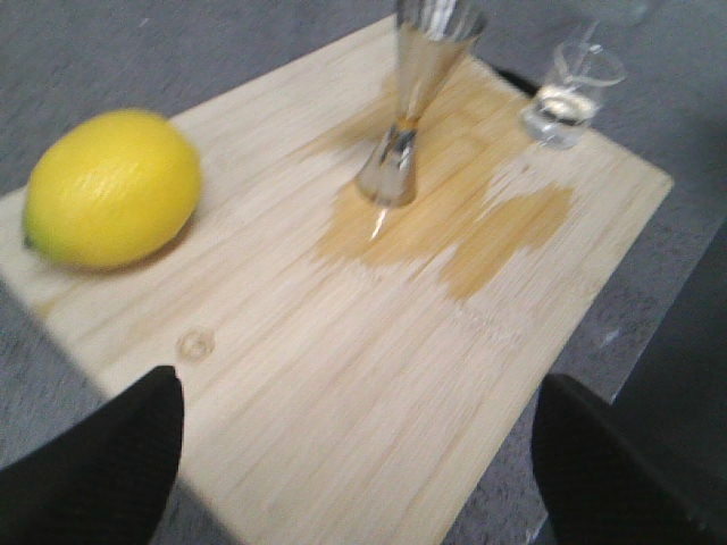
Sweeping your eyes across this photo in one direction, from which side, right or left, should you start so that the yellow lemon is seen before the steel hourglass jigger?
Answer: Left
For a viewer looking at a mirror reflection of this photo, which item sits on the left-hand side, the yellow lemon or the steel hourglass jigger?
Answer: The steel hourglass jigger
